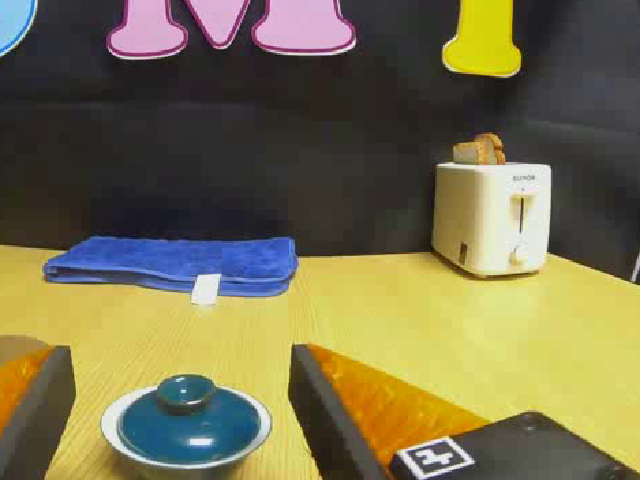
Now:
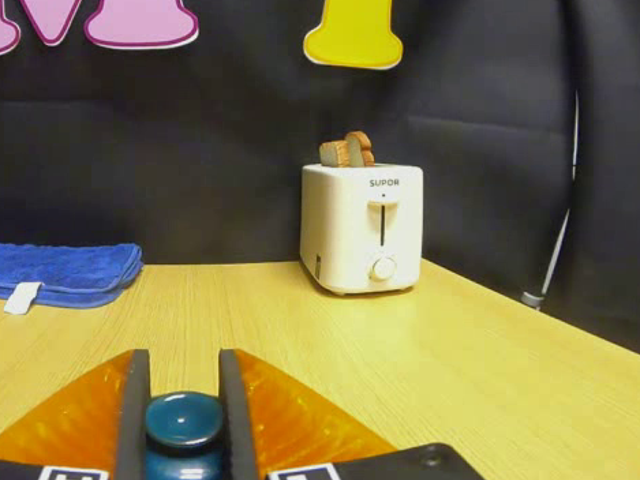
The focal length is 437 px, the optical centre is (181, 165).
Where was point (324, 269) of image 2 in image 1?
[469, 255]
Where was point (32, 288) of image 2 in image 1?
[213, 280]
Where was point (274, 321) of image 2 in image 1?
[437, 303]
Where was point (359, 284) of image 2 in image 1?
[501, 267]
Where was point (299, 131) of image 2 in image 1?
[436, 132]
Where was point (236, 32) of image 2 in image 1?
[383, 40]
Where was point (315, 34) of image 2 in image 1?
[452, 45]
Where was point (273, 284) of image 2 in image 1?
[420, 271]
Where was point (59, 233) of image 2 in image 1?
[207, 229]
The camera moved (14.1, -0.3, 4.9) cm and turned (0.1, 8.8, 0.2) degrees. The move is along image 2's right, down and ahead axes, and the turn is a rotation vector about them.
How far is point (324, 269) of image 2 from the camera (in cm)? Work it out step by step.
Match in image 1: (469, 255)
Lens distortion: too large to triangulate
Estimated depth ≈ 50.3 cm
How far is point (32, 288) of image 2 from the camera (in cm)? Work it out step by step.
Match in image 1: (213, 280)
Lens distortion: too large to triangulate
Estimated depth ≈ 50.7 cm
